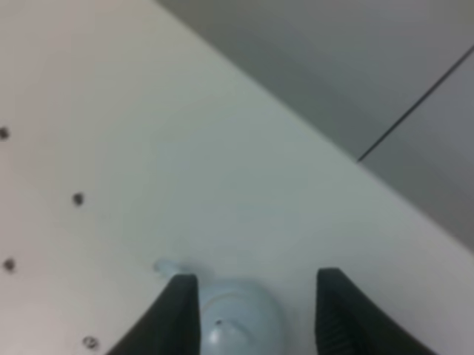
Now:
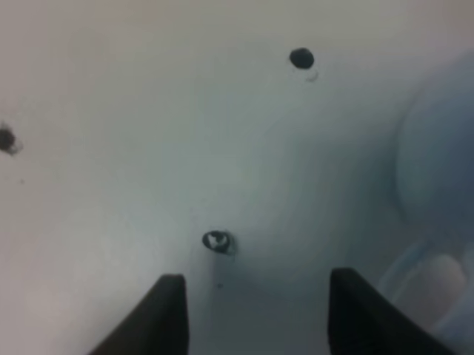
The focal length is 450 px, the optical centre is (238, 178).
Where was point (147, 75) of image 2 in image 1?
[69, 253]
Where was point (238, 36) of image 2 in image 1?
[116, 246]
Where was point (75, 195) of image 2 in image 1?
[14, 301]
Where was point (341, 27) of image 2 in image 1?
[164, 254]
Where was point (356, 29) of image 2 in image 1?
[171, 256]
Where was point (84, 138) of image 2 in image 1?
[29, 275]
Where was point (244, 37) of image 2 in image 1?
[119, 247]
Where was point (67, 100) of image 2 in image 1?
[28, 256]
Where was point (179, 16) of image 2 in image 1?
[93, 231]
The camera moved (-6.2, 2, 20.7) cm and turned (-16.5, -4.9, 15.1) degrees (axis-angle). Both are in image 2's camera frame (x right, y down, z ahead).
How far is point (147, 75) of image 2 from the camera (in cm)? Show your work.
Same point in image 1: (69, 253)
Lens distortion: small
Without the rotation = (69, 253) rotated by (16.5, 4.9, -15.1) degrees = (121, 158)
Shift in y = 158 - 75 = 83 px
Pixels from centre = 158 - 178 = -20 px
Depth = (focal length × move down - pixels from centre × move ahead) / shift = (450 × 2 - (-20) × 20.7) / 83 = (900 - (-414)) / 83 = 1314 / 83 = 15.8 cm
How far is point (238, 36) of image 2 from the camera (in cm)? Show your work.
Same point in image 1: (116, 246)
Lens distortion: small
Without the rotation = (116, 246) rotated by (16.5, 4.9, -15.1) degrees = (162, 141)
Shift in y = 141 - 36 = 105 px
Pixels from centre = 141 - 178 = -37 px
Depth = (focal length × move down - pixels from centre × move ahead) / shift = (450 × 2 - (-37) × 20.7) / 105 = (900 - (-765.9)) / 105 = 1665.9 / 105 = 15.9 cm
